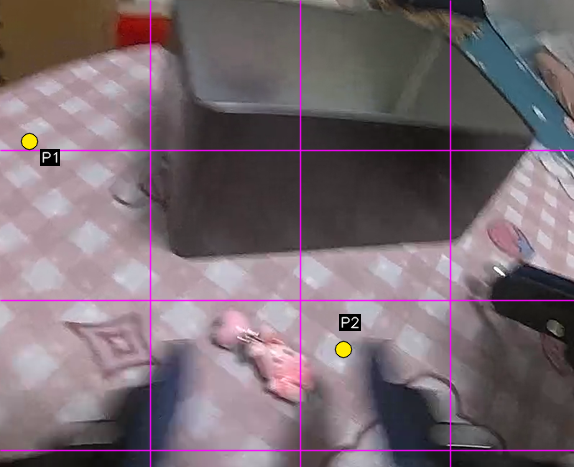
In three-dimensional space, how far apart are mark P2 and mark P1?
Just about 16.6 centimeters.
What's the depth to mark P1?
It's 18.0 centimeters away.
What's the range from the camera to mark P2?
About 15.6 centimeters.
